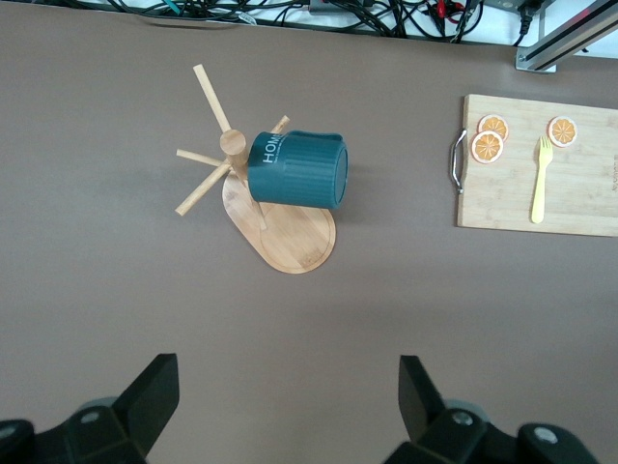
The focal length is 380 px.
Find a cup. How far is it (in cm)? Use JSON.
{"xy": [296, 170], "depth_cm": 39.4}
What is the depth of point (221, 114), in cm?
38.0
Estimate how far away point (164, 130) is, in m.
0.62
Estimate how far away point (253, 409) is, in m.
0.65
